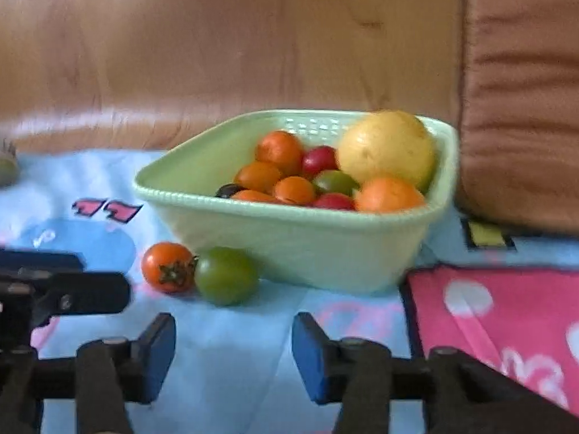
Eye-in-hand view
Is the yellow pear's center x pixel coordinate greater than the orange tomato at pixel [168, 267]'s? yes
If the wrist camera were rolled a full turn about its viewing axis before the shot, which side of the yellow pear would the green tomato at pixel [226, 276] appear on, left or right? left
